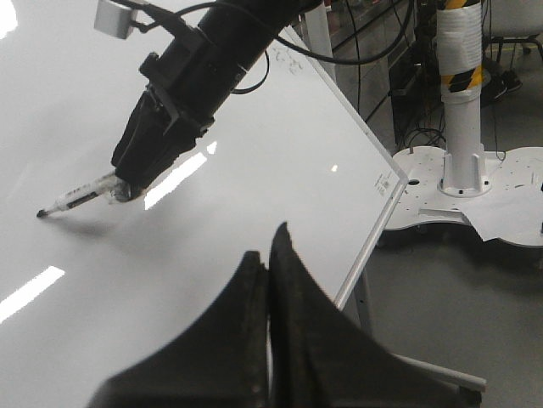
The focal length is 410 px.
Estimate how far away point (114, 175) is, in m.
0.373
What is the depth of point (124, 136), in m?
0.367
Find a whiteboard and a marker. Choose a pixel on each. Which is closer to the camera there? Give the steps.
Whiteboard: pixel (287, 153), depth ≈ 62.6 cm
Marker: pixel (106, 183), depth ≈ 37.2 cm
Depths: 37.2 < 62.6
Closer to the camera: marker
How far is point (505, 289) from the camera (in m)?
1.427
